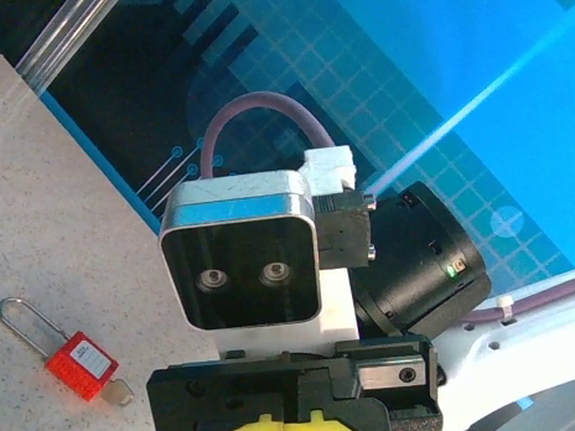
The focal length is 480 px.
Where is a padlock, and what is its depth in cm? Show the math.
Pixel: (79, 362)
Edge pixels: (3, 300), (128, 403)
Size in pixels = sqrt((128 - 3)^2 + (403 - 300)^2) = 162 px
True size: about 13.2 cm
Distance from the camera = focal length * true size / size in pixels = 480 * 13.2 / 162 = 39.1 cm
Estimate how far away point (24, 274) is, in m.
0.427
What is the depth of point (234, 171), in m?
0.735
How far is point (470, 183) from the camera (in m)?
0.662
